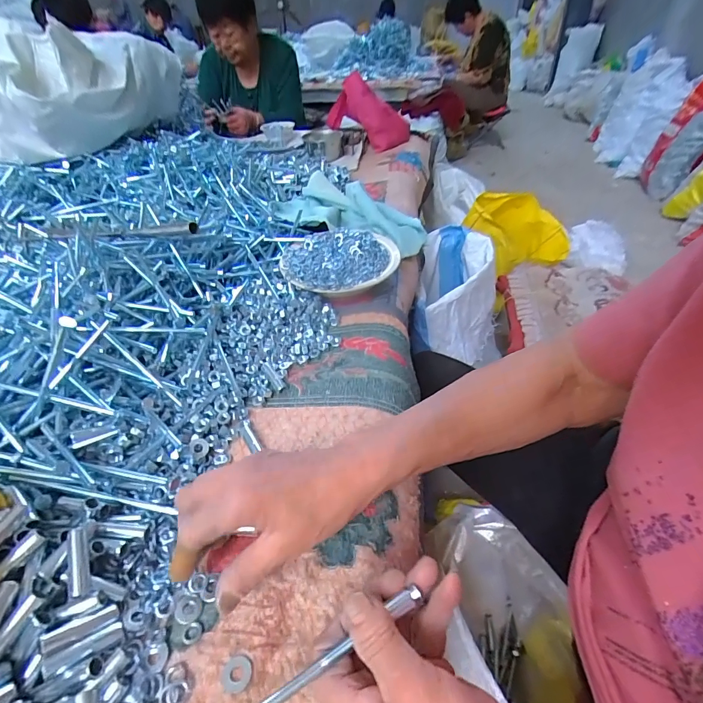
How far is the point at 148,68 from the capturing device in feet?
2.467

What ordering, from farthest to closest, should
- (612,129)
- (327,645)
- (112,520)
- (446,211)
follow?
(612,129) → (446,211) → (112,520) → (327,645)

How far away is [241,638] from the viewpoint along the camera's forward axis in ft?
0.872

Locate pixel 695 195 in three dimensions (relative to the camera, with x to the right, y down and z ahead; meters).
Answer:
(1.318, -0.598, 1.519)

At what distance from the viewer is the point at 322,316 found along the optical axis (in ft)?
1.731

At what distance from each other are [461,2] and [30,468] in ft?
9.105

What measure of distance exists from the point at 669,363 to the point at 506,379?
10.9 cm

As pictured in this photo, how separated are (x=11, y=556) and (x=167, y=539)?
97 millimetres

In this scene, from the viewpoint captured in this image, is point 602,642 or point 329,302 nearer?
point 602,642

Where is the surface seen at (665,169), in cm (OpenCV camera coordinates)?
(131.3, -76.0, 165.8)

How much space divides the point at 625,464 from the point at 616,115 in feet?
8.081

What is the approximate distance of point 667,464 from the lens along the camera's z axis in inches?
9.49

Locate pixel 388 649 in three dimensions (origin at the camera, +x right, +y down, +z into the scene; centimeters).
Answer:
(1.9, 15.4, 20.5)

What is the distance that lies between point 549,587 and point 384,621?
41.8 centimetres

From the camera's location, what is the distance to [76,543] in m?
0.274

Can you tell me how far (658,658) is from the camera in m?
0.246

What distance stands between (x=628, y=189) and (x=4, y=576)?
2.352 metres

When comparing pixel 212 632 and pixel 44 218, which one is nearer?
pixel 212 632

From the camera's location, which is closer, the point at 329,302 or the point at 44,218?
the point at 329,302

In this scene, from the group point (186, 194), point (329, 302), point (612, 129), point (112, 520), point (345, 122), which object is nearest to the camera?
point (112, 520)

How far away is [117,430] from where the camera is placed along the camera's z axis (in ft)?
1.159

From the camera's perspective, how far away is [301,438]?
0.390 m

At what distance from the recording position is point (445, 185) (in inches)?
51.09
